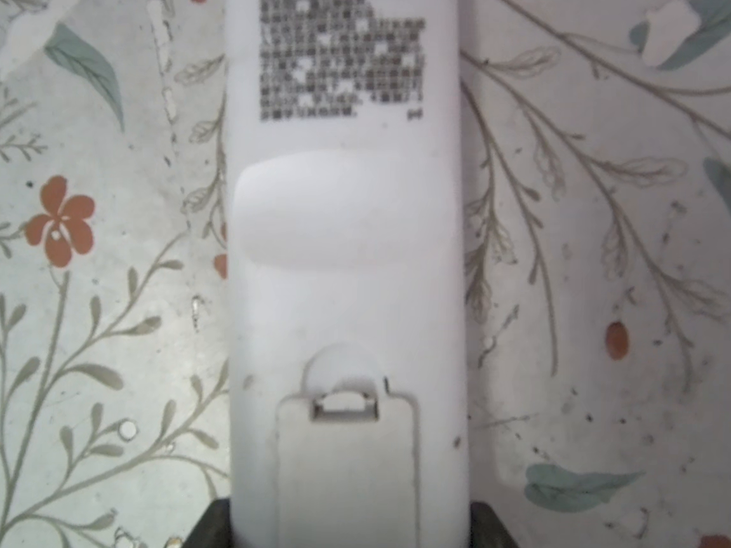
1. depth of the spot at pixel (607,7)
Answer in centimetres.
10.3 centimetres
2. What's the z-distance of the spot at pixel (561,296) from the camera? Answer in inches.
4.0 inches
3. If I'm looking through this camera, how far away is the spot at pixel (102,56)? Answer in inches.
4.1 inches
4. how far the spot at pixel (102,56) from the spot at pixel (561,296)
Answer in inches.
4.9 inches
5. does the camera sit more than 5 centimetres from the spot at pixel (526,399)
yes
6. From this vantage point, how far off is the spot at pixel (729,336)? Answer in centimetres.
10.0 centimetres
